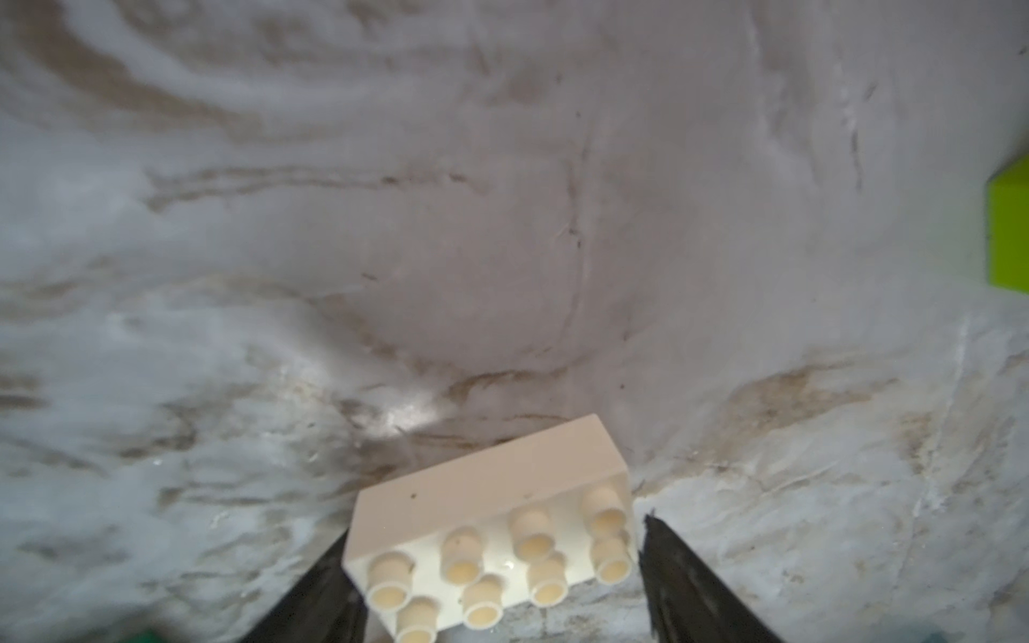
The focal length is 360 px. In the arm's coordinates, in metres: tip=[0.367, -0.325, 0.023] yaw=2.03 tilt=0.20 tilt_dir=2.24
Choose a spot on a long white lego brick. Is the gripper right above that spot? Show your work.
Long white lego brick: at (489, 518)
Going straight down, the gripper lands at: (502, 508)
Error right in the image ≈ -0.006 m
Error up in the image ≈ 0.023 m, ignoring height (the point only appears below the landing spot because of the viewpoint)
Image right, in the arm's axes = (cos(yaw), sin(yaw)) = (cos(2.03), sin(2.03)) = (-0.443, 0.896)
Image up, in the arm's axes = (-sin(yaw), cos(yaw)) = (-0.896, -0.443)
Move = error right * image right + error up * image up = -0.006 * (-0.443, 0.896) + 0.023 * (-0.896, -0.443) = (-0.018, -0.016) m
Target = tip + move = (0.367, -0.325) + (-0.018, -0.016) = (0.349, -0.341) m
Distance to move = sqrt((-0.018)^2 + (-0.016)^2) = 0.024 m
Lined up (within 0.02 m)? 0.024 >= 0.02, so no
